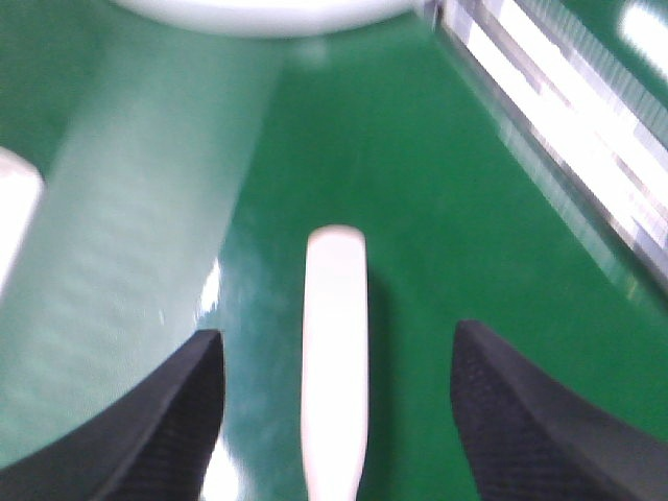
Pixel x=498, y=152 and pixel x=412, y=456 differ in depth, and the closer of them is pixel x=412, y=456.
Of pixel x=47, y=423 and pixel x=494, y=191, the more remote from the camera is pixel x=494, y=191.
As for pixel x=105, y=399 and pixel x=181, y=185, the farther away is pixel x=181, y=185.
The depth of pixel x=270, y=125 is 45 cm.
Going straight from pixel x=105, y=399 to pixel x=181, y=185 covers 17 cm.
